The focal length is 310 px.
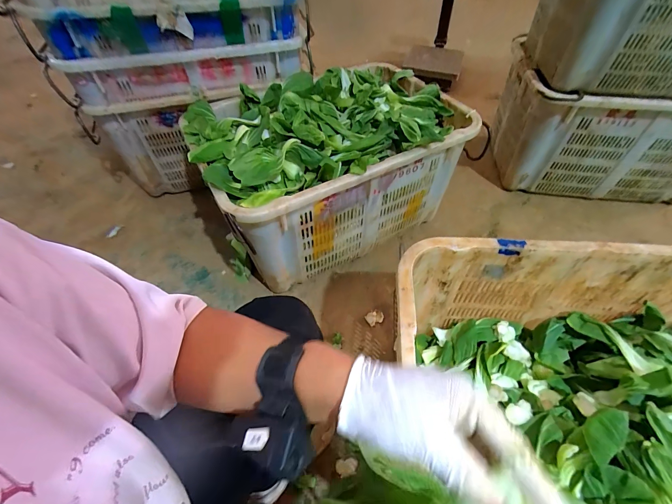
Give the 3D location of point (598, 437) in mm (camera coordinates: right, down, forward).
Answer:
(384, 272, 453)

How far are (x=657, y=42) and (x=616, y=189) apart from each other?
448 millimetres

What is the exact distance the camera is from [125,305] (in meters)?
0.250

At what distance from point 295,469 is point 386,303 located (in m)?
0.675

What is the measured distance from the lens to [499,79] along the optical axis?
4.281ft

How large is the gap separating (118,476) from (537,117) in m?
1.180

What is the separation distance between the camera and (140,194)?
3.711 feet

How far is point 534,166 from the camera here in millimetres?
1041

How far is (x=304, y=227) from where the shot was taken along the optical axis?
70.6 centimetres

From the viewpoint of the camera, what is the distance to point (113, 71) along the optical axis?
2.601 feet

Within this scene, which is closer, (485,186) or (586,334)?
(586,334)

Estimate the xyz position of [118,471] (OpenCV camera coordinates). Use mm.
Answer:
(-153, 155, 218)

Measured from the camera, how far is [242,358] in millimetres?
258

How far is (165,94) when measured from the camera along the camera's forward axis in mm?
843

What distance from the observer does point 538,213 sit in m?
1.016

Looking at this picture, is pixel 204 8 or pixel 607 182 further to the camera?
pixel 607 182

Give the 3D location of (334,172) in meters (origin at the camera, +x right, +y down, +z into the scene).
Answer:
(-0.004, -0.162, 0.629)

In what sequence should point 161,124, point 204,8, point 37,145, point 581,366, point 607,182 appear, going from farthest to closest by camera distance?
point 37,145, point 607,182, point 161,124, point 204,8, point 581,366

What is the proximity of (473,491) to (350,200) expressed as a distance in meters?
0.595

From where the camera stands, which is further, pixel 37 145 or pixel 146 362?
pixel 37 145

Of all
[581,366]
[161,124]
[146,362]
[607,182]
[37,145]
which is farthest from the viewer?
[37,145]

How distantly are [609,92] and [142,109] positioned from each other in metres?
1.268

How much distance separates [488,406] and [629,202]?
4.255ft
